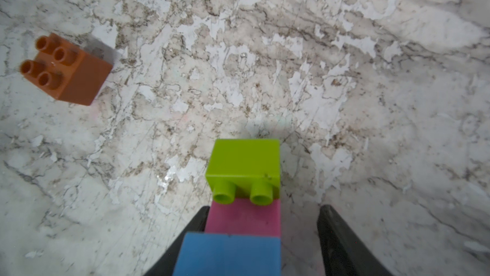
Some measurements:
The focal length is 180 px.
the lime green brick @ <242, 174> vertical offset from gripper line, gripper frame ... 3.4 centimeters up
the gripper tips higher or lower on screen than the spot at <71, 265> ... higher
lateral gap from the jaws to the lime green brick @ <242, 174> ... 0.8 centimeters to the left
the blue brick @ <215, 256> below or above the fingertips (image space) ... below
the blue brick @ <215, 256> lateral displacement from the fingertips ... 1.4 centimeters to the left
